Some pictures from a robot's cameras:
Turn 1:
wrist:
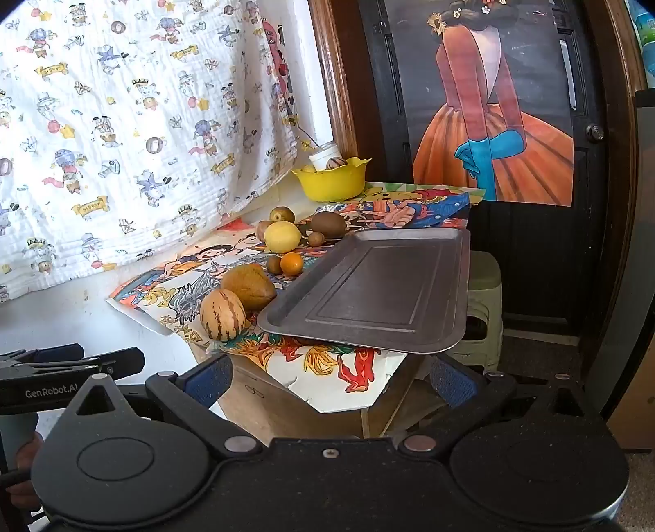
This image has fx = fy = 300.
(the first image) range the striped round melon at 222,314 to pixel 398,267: 0.228 m
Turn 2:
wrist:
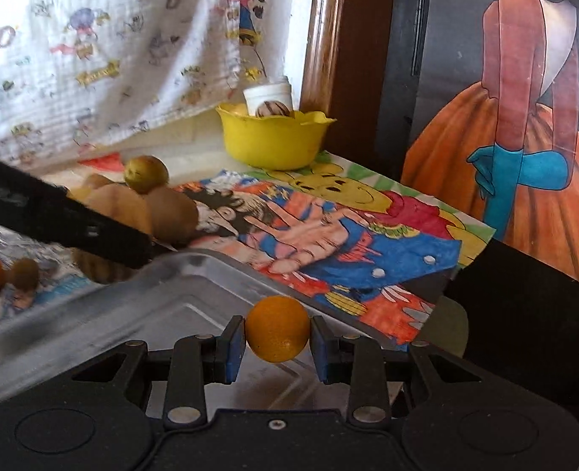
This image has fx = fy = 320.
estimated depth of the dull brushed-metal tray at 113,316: 0.190 m
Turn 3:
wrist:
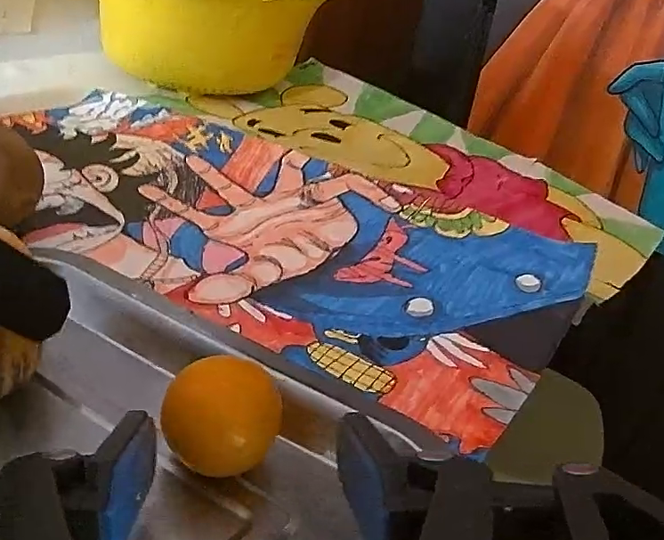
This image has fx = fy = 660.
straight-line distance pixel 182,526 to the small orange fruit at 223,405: 0.034 m
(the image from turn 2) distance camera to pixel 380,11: 0.603 m
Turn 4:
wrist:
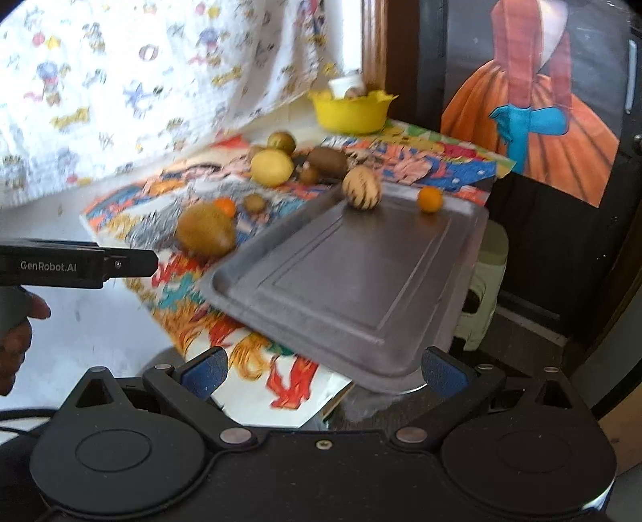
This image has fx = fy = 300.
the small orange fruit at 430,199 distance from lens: 0.335 m
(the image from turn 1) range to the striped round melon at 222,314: 0.289 m
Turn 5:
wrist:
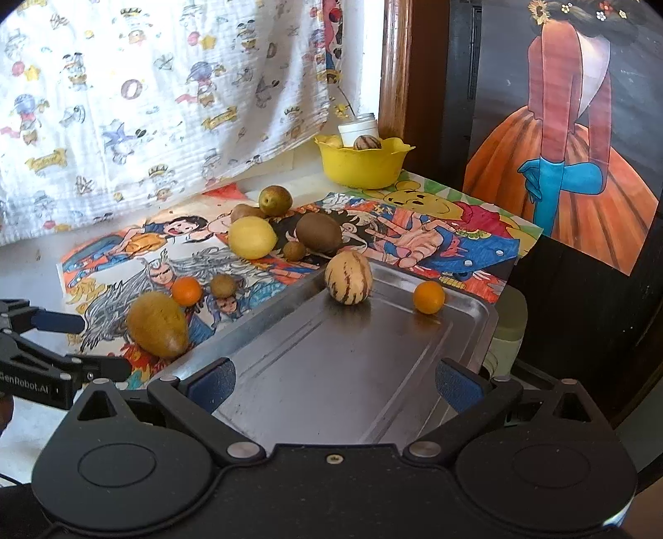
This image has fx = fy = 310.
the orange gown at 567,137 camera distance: 0.564 m
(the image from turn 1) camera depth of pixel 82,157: 0.356 m
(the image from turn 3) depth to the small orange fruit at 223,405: 0.167 m
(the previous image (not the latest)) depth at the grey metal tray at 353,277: 0.263 m
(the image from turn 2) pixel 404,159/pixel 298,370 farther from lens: pixel 404,159
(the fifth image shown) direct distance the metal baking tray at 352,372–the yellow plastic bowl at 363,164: 0.446 m
